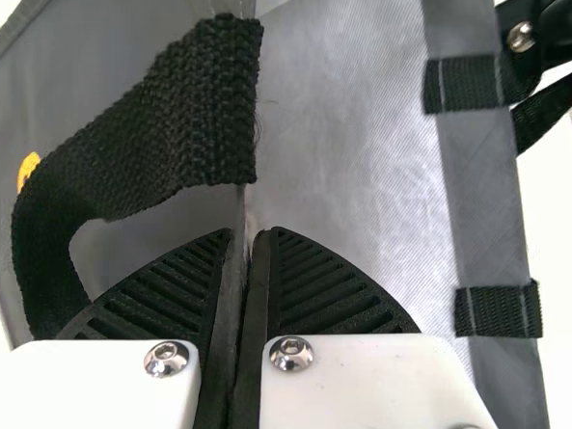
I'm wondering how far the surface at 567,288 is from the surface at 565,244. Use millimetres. Looks like 51 mm.
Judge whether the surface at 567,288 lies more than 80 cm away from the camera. No
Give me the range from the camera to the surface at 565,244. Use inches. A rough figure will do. 14 in.
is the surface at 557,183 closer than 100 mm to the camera No
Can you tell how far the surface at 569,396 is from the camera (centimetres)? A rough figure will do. The depth is 37 cm.
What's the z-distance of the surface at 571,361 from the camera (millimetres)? Roughly 396 mm from the viewpoint.
